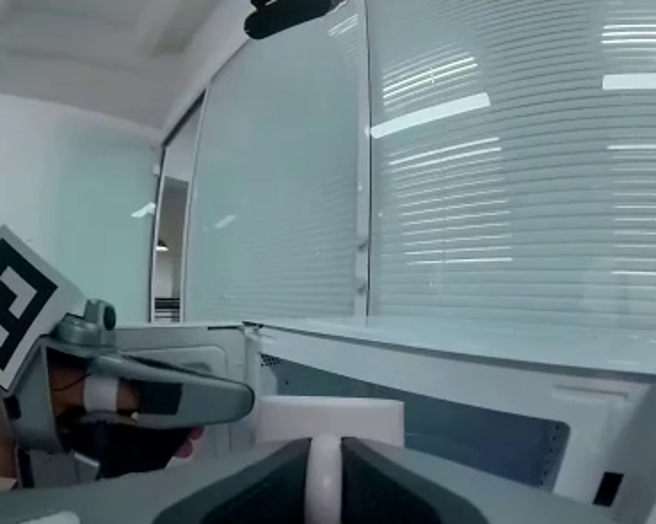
Prompt: I need the actual distance from the point at (155,96) to the point at (93,237), not the on-screen one. Roughly is fine.
Response: 1.51 m

Prompt: For the point at (395,286) and the point at (333,293), which is farther from the camera?
Response: the point at (333,293)

Prompt: camera to the point at (500,317) distance pls
Roughly is fine.
Response: 0.40 m

Prompt: I'm trying to figure out how much farther back the point at (93,237) is than the point at (281,249). Any idea? Roughly is fine.
Response: 1.09 m

Prompt: What's the distance between the point at (456,139) and the point at (395,286)? Roughly is fine.
Response: 0.32 m

